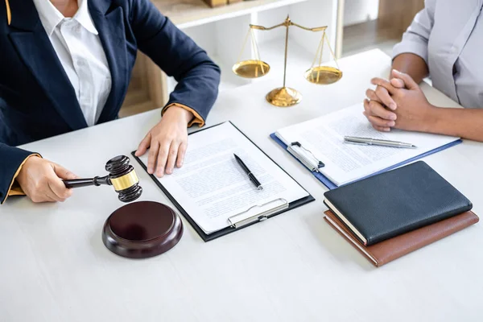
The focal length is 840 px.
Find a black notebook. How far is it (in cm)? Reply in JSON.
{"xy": [396, 203], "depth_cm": 137.9}
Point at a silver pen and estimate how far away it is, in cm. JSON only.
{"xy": [377, 142], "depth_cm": 156.8}
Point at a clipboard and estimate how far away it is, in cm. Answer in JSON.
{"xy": [334, 186], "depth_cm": 147.5}
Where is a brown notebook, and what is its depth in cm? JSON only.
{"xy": [404, 239], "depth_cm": 134.1}
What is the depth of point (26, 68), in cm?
161.9
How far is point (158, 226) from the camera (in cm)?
137.1
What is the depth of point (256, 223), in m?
1.406
